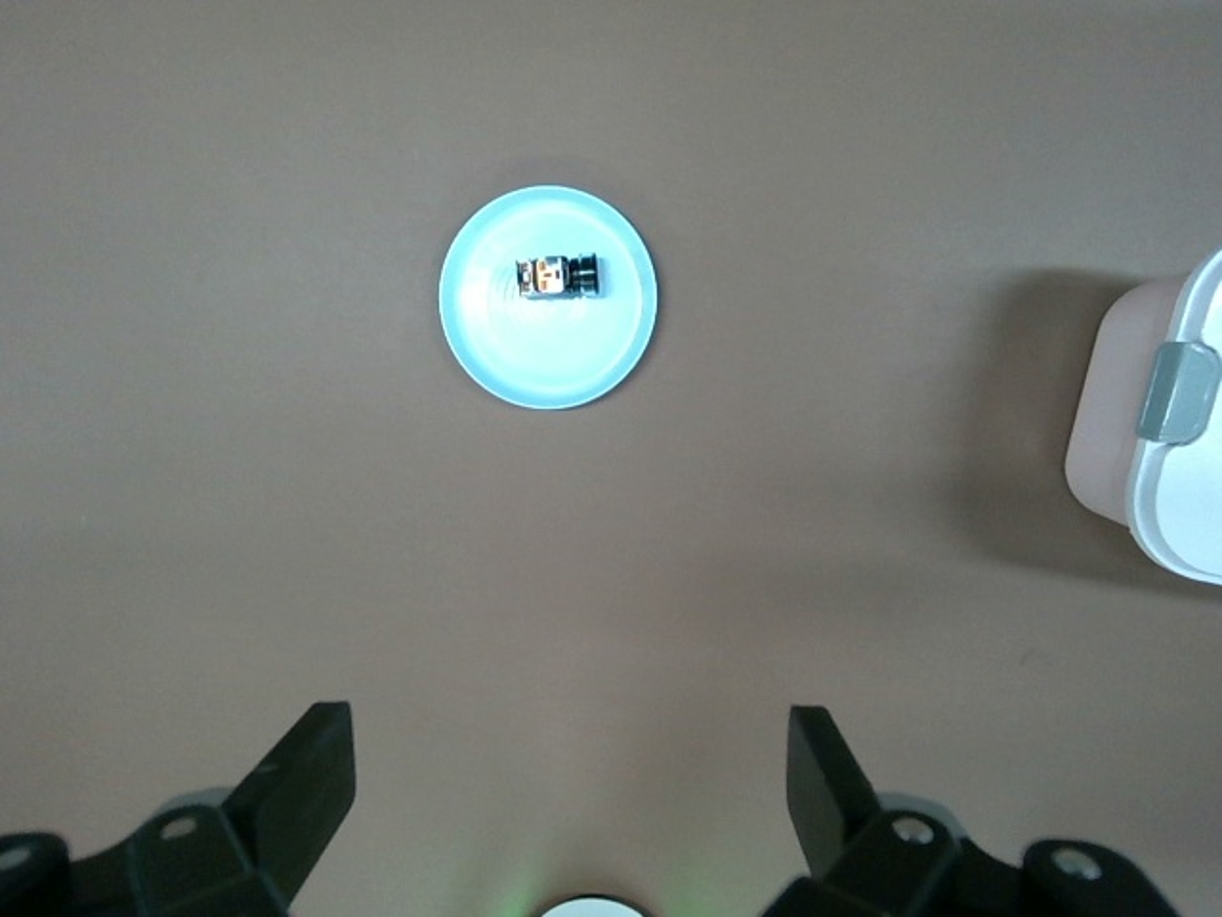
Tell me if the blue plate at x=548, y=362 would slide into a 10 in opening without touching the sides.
Yep
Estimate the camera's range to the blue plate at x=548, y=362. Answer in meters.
0.645
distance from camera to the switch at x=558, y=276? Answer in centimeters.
61.1
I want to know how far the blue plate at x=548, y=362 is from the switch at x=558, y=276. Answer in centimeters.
7.5
